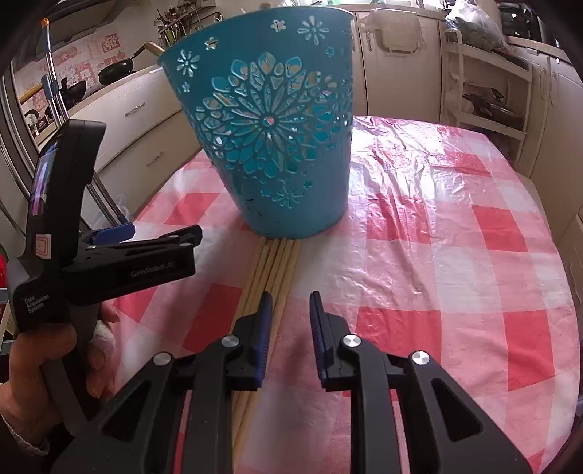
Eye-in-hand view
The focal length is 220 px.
Depth of the pink checked tablecloth at 456,255 from the viewer? In centimeters, please.
around 13.6 cm
is the point at 253,181 more distant from the lens than the teal cut-out basket at 277,146
(Y/N)
Y
How far is the point at 383,254 from where the picture was taken? In centimeters, please.
around 15.3 cm
